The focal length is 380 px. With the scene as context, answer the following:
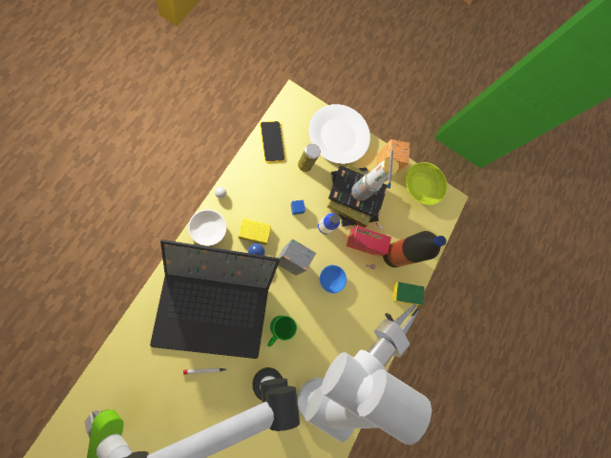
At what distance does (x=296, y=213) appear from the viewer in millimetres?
1304

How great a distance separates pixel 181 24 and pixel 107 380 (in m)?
1.820

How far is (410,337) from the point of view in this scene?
6.446 feet

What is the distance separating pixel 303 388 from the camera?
1.180 metres

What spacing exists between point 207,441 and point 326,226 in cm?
68.8

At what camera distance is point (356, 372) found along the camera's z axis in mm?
822

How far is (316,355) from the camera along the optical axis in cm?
124.1

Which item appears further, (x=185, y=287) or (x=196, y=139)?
(x=196, y=139)

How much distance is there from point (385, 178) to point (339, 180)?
0.235 m

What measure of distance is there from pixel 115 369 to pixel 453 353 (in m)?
1.621

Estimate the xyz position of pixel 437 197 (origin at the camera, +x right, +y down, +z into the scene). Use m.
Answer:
(0.498, -0.120, 1.430)

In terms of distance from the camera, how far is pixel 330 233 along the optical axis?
133.6cm

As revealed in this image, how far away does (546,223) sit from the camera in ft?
7.494

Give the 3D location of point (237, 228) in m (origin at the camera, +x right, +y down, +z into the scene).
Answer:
(-0.229, -0.002, 1.272)

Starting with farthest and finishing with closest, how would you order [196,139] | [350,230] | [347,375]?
[196,139]
[350,230]
[347,375]

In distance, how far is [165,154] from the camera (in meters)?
1.895

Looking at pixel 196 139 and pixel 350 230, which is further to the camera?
pixel 196 139

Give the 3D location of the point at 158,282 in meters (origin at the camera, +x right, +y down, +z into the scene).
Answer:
(-0.458, 0.169, 1.187)

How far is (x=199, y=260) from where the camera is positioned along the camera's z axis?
110.0cm

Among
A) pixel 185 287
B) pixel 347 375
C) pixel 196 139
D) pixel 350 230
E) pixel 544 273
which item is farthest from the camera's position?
pixel 544 273

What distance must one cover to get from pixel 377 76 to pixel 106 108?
4.888 ft

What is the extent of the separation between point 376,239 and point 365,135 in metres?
0.407

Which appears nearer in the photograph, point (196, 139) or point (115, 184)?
point (115, 184)
